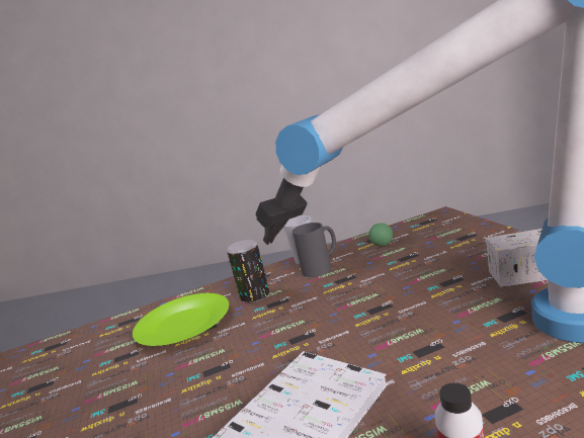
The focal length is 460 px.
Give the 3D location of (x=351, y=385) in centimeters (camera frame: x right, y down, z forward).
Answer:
(8.1, 22.8, 62.2)

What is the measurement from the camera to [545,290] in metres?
0.706

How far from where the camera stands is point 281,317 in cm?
87.8

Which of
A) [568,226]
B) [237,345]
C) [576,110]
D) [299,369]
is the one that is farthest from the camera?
[237,345]

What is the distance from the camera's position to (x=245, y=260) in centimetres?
92.9

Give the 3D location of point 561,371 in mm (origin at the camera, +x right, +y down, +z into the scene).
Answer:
(346, 197, 586)

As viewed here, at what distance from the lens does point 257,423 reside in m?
0.593

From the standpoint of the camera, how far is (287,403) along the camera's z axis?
61.7 centimetres

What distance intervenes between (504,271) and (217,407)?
532mm

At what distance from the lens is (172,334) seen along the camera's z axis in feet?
2.952

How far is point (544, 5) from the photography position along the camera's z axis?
0.529m

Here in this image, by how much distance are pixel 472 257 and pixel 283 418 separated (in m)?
0.549

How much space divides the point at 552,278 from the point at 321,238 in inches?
18.85

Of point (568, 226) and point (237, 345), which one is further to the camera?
point (237, 345)

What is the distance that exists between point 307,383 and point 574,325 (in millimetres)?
375

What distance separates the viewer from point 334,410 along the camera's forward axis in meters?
0.585

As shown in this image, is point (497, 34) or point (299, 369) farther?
point (299, 369)
